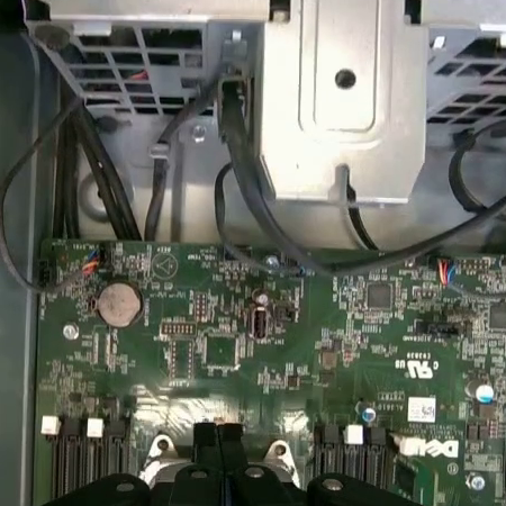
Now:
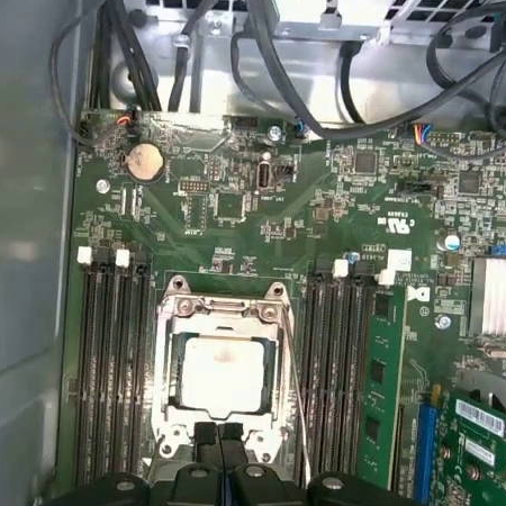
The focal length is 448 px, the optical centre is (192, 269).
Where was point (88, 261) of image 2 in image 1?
[54, 431]
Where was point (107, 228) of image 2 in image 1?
[78, 380]
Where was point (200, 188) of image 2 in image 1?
[185, 331]
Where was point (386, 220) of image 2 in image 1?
[405, 364]
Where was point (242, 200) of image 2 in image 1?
[235, 344]
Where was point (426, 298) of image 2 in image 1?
[455, 453]
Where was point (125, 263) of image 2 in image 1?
[98, 433]
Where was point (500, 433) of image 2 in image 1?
out of view
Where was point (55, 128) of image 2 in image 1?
[7, 284]
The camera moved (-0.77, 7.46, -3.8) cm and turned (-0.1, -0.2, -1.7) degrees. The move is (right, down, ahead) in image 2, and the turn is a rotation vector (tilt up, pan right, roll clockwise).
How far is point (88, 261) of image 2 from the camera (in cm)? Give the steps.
Match in image 1: (54, 431)
Lens distortion: small
Corrected for the turn = (54, 431) rotated by (0.1, 0.2, 1.7) degrees = (51, 426)
Parallax in y = 426 - 261 = 165 px
Pixels from centre = 426 - 269 = 157 px
Depth = (focal length * move down - pixels from centre * move ahead) / parallax = (448 * 7.46 - 157 * (-3.8)) / 165 = (3342.08 - (-596.6)) / 165 = 3938.68 / 165 = 23.9 cm
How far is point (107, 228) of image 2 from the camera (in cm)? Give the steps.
Match in image 1: (78, 380)
Lens distortion: small
Corrected for the turn = (78, 380) rotated by (0.1, 0.2, 1.7) degrees = (76, 376)
Parallax in y = 376 - 228 = 148 px
Pixels from centre = 376 - 269 = 107 px
Depth = (focal length * move down - pixels from centre * move ahead) / parallax = (448 * 7.46 - 107 * (-3.8)) / 148 = (3342.08 - (-406.6)) / 148 = 3748.68 / 148 = 25.3 cm
